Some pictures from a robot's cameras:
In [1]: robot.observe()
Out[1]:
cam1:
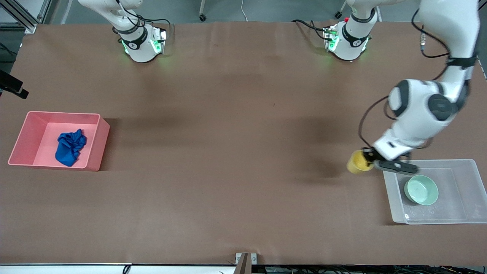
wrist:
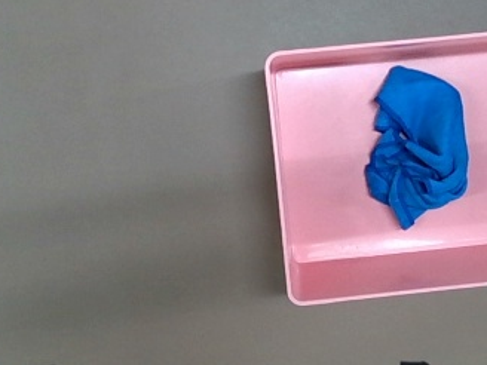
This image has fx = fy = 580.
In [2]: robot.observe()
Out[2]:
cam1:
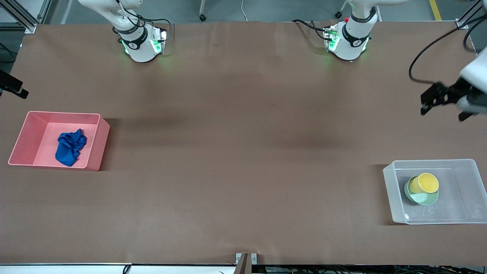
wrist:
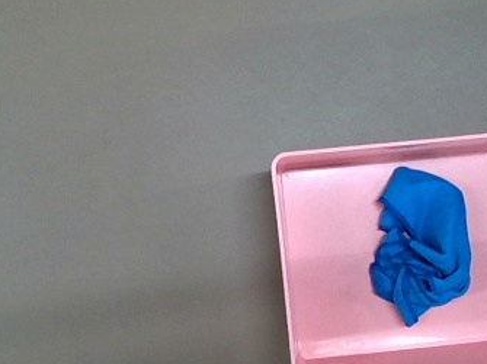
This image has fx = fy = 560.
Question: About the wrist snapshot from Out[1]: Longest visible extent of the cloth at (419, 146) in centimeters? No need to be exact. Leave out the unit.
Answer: 16

